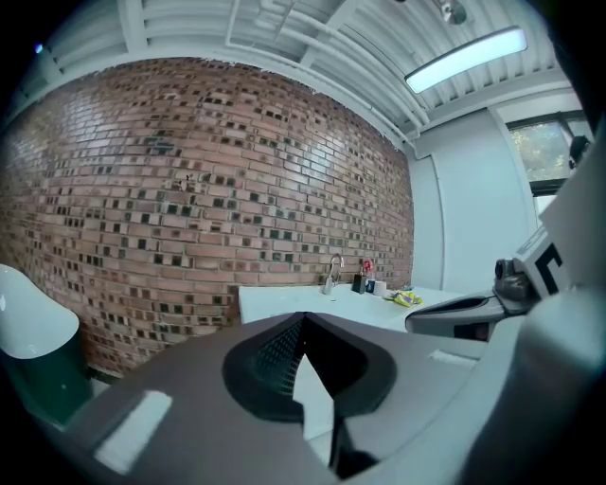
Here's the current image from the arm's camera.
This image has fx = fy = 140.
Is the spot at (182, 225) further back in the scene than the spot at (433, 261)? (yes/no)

no

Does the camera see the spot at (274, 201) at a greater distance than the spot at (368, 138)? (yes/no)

no

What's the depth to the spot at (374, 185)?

Looks like 1188 mm.

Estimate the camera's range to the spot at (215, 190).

633 mm.

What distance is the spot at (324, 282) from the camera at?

It's 912 mm away.

